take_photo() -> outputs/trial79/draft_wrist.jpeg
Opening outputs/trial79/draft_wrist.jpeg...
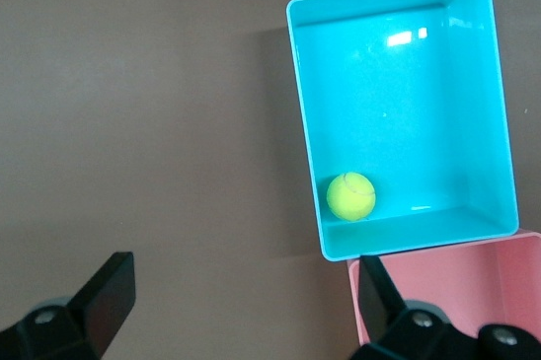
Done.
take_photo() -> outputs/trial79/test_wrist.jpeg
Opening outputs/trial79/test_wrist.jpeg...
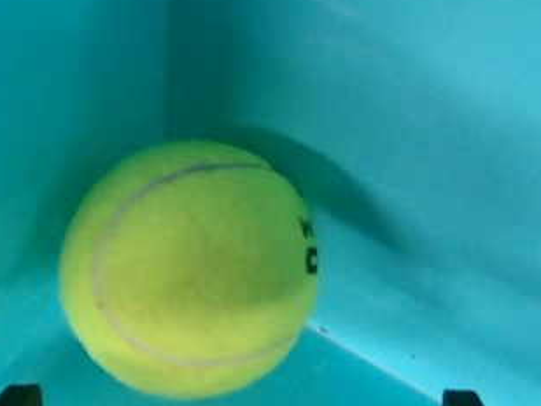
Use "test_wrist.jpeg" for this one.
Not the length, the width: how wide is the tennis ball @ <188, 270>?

6.3cm.

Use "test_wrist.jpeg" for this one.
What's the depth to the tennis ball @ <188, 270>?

15.4cm.

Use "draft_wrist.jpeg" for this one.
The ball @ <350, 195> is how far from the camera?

50.6cm.

